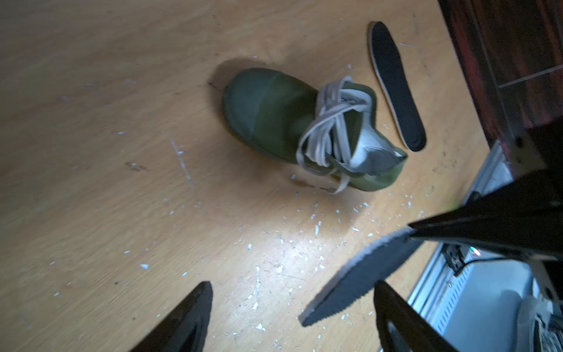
From where this photo was taken, how far away is the spot at pixel x=433, y=272 (millimetres)? -> The camera is 415 mm from the spot at pixel x=433, y=272.
how much deeper in the frame is the spot at pixel x=274, y=17 than the spot at pixel x=421, y=340
Measure in millimetres. -> About 218 mm.
Which is farther out, the spot at pixel x=167, y=106 or the spot at pixel x=413, y=171? -> The spot at pixel x=413, y=171, it's more distant.
What's the depth of the spot at pixel x=108, y=150 in this frame (millimetres)? -> Maybe 192 mm.
So how far is the spot at pixel x=167, y=106 from the spot at pixel x=413, y=171 (millimetres)? -> About 440 mm apart.
How far from the camera would you say the spot at pixel x=237, y=165 is (millimetres)? -> It's about 248 mm away.
